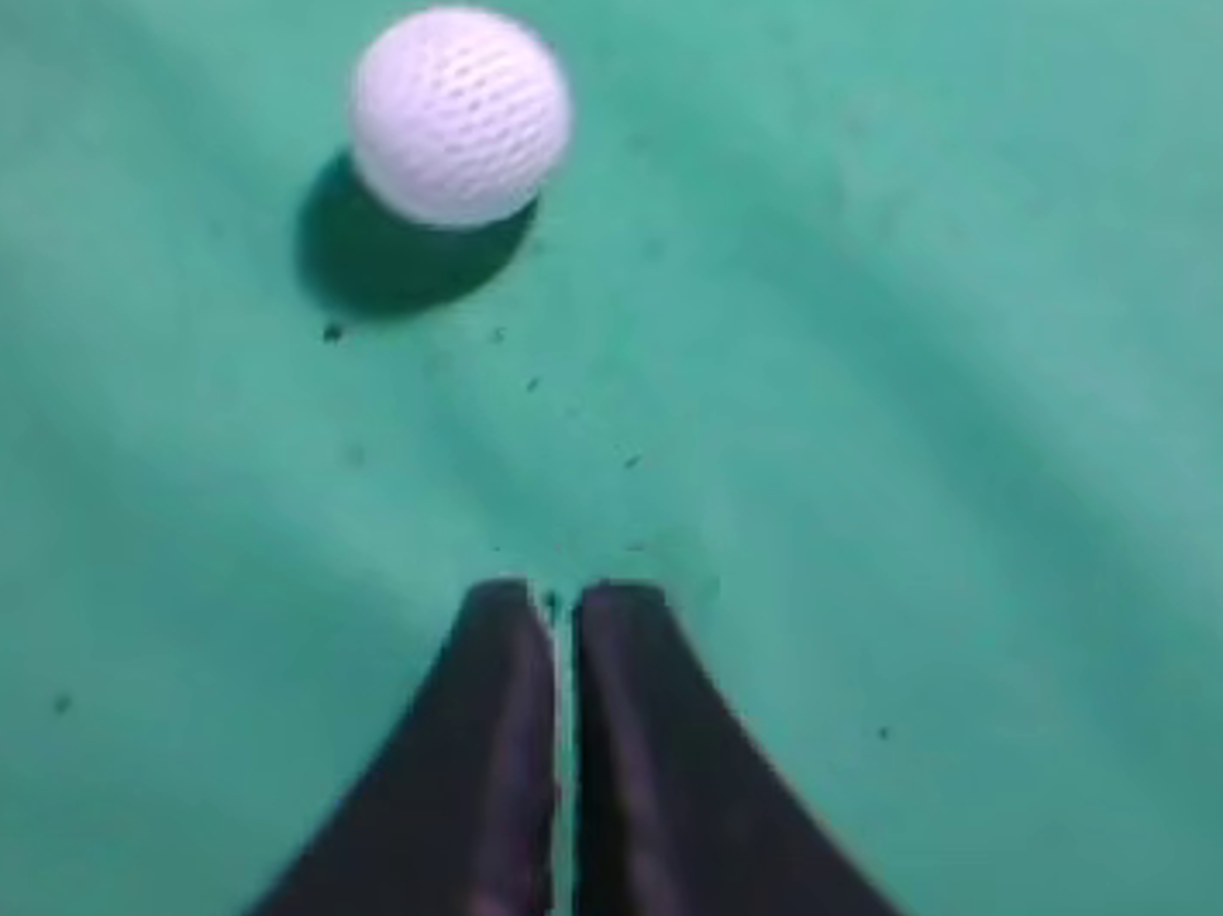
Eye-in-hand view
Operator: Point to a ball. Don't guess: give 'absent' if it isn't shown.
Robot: column 463, row 111
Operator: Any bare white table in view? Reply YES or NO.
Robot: NO
